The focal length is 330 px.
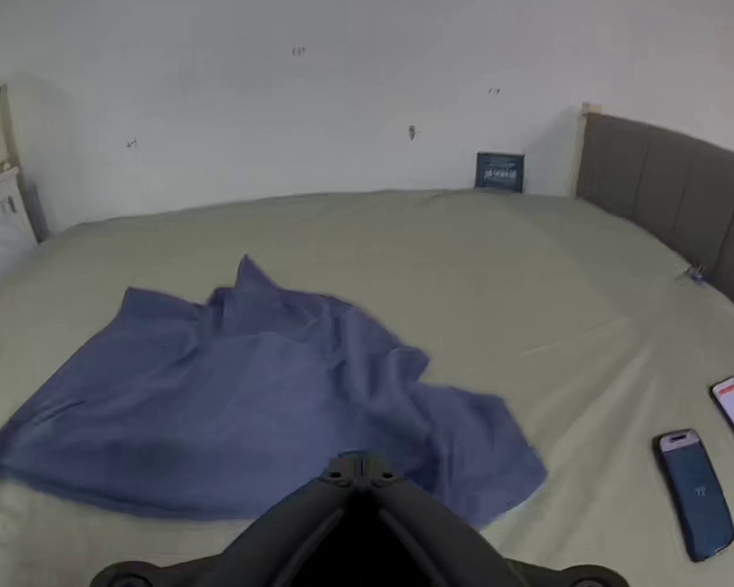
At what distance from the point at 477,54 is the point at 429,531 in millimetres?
1171

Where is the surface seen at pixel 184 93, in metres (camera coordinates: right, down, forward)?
(-0.595, -0.661, 0.866)

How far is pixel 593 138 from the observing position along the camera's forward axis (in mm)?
835

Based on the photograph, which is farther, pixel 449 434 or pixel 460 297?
pixel 460 297

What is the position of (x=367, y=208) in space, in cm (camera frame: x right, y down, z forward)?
(0.2, -22.2, 85.3)

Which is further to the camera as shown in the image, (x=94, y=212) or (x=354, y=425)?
(x=94, y=212)

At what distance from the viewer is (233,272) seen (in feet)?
1.872

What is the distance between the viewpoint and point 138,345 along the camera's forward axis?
1.232ft

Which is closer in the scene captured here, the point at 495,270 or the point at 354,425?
the point at 354,425

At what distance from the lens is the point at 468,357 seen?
375 mm

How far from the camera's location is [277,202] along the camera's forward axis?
961 mm

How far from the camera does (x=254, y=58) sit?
0.833 m

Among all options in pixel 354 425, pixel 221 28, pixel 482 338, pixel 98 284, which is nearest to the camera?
pixel 354 425

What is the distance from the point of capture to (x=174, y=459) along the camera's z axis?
0.240 metres

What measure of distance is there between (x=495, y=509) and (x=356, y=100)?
105.4cm

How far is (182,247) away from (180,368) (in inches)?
17.92

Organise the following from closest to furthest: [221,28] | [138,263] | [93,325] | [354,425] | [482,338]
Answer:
[354,425] < [482,338] < [93,325] < [138,263] < [221,28]

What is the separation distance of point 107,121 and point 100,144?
0.311 feet

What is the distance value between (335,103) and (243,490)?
1024 millimetres

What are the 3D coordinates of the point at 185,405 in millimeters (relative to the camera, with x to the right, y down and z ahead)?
(-187, 114, 299)

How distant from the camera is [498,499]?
0.221 metres

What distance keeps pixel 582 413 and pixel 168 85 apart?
132.5 centimetres

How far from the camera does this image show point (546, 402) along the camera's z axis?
1.018 ft
